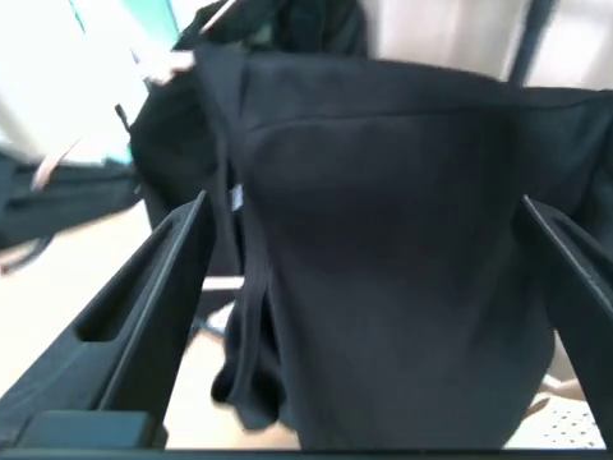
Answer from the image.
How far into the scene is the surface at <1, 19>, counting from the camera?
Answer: It's 133.6 centimetres away.
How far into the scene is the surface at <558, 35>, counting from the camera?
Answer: It's 56.1 centimetres away.
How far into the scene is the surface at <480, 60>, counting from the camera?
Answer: It's 58.5 centimetres away.
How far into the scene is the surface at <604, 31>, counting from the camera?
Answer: It's 52.2 centimetres away.
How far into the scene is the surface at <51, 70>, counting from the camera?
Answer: It's 146.1 centimetres away.
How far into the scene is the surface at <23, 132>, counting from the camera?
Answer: It's 165.0 centimetres away.
